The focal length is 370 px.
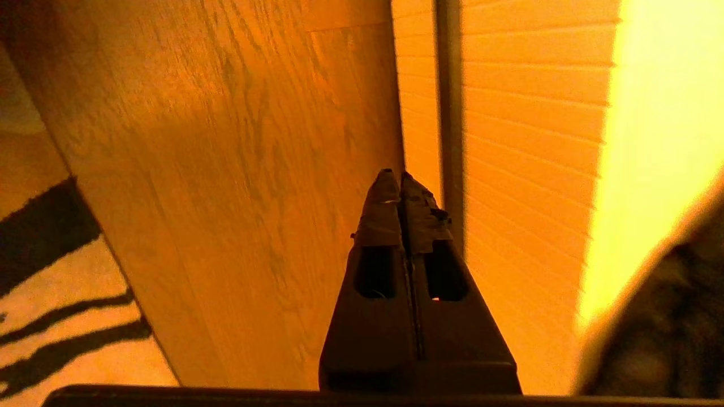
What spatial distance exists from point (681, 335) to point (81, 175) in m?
0.659

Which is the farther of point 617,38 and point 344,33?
point 344,33

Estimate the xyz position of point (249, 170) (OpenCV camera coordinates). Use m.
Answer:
(-0.175, -0.051, 0.567)

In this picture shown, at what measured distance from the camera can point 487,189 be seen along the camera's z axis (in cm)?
31.6

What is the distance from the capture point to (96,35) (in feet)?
1.504

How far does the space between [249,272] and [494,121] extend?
19.23 inches

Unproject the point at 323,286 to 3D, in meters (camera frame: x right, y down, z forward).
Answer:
(-0.072, 0.154, 0.681)

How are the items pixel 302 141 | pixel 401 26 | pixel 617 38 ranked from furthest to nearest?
pixel 302 141 → pixel 401 26 → pixel 617 38

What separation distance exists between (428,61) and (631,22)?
232 mm

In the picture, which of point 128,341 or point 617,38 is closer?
point 617,38

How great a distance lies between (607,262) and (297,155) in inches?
17.67

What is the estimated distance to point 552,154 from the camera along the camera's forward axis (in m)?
0.235

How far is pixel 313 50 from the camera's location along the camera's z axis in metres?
0.537

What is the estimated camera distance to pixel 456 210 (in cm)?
37.0

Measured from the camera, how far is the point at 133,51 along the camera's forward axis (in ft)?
1.562

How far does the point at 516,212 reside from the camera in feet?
0.941

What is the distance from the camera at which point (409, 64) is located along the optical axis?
0.424 m

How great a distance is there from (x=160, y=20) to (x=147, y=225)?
0.288 meters

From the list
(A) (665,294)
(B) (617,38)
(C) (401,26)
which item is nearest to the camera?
(B) (617,38)

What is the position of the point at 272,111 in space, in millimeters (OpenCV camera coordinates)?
(-134, -138, 548)

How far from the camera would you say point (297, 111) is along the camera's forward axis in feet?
1.832

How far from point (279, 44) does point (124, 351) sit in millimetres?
546

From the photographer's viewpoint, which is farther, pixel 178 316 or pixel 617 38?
pixel 178 316
